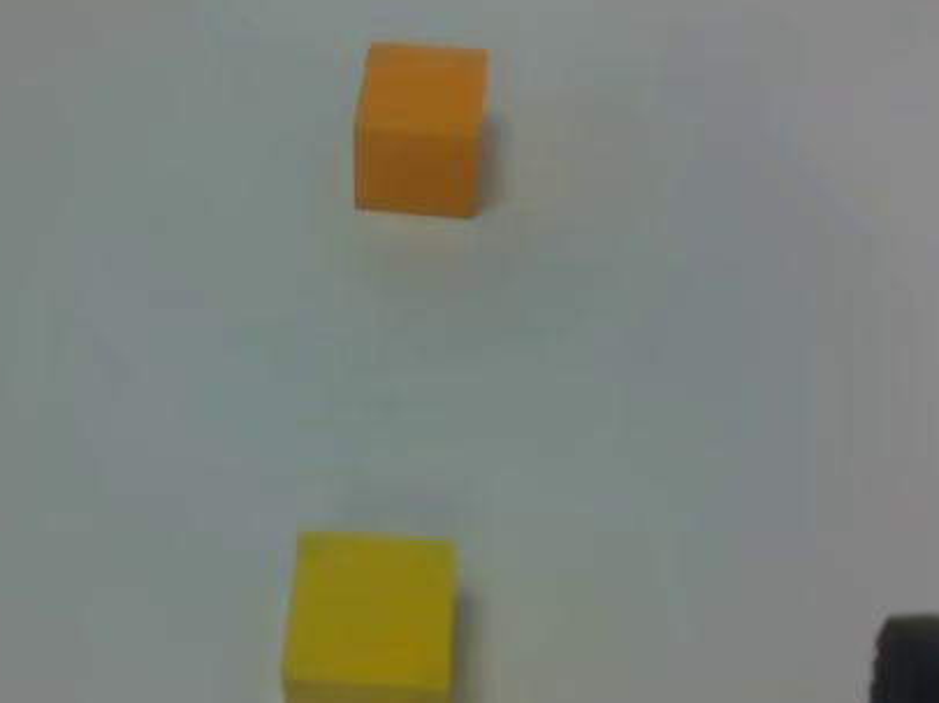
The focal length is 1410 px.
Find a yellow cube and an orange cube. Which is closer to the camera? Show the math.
Yellow cube: pixel (369, 639), depth ≈ 28.8 cm
Orange cube: pixel (423, 128), depth ≈ 37.1 cm
Depths: 28.8 < 37.1
Answer: yellow cube
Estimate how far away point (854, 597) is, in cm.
32.5
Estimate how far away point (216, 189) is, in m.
0.404
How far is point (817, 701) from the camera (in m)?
0.310
